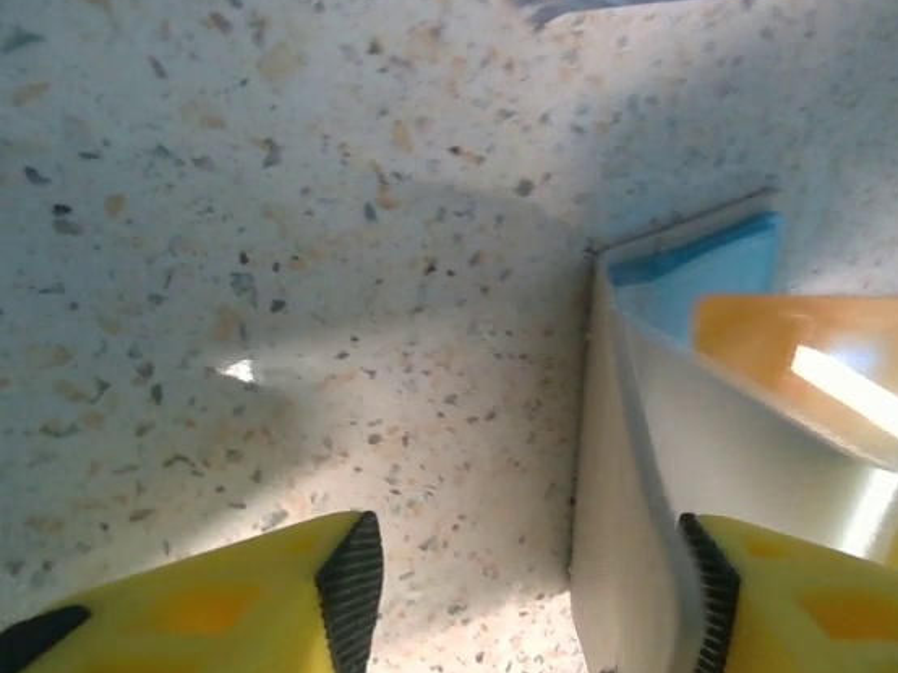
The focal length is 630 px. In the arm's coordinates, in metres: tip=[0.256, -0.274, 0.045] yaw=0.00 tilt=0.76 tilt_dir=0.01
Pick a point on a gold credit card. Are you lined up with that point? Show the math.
Gold credit card: pixel (859, 380)
Where the gripper would land if lowered vertically: (401, 441)
Error right in the picture ~ 0.055 m
Error up in the picture ~ 0.015 m
Picture right, in the arm's axes = (cos(yaw), sin(yaw)) = (cos(0.00), sin(0.00)) = (1.000, 0.000)
Picture up, in the arm's axes = (-sin(yaw), cos(yaw)) = (0.000, 1.000)
Move = error right * picture right + error up * picture up = 0.055 * (1.000, 0.000) + 0.015 * (0.000, 1.000) = (0.055, 0.015) m
Target = tip + move = (0.256, -0.274) + (0.055, 0.015) = (0.311, -0.259) m
Length of the move = sqrt(0.055**2 + 0.015**2) = 0.057 m
Lined up (within 0.02 m)? 0.057 >= 0.02, so no
